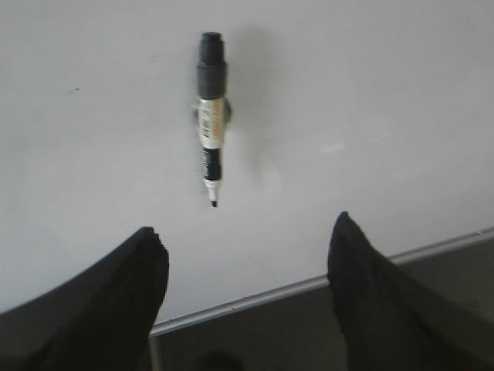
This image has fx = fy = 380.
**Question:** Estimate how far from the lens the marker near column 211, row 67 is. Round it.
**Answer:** 25 cm

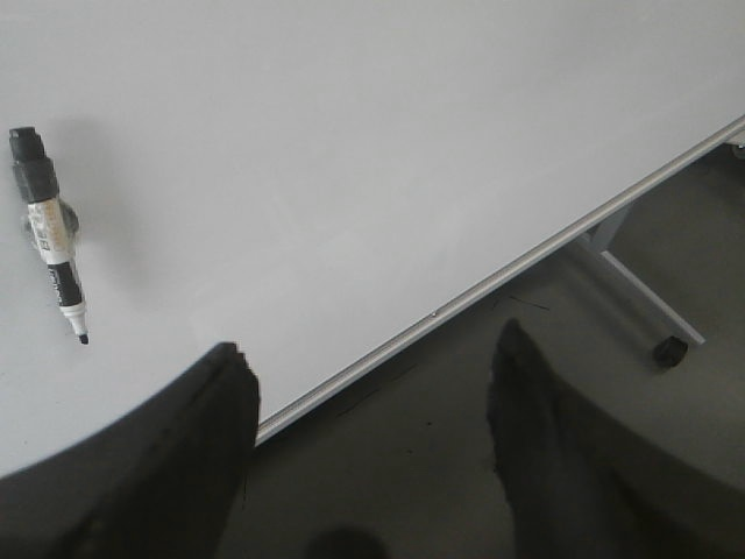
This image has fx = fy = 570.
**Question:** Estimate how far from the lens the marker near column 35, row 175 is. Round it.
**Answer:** 32 cm

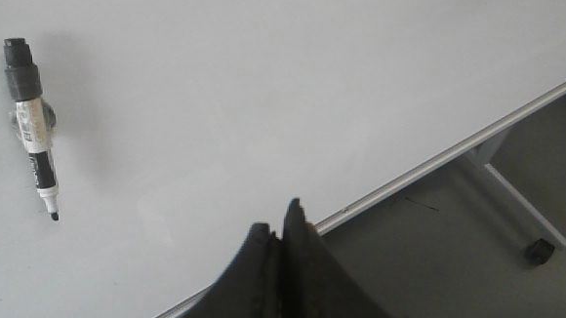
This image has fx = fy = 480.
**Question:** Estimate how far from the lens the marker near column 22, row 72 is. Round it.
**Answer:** 32 cm

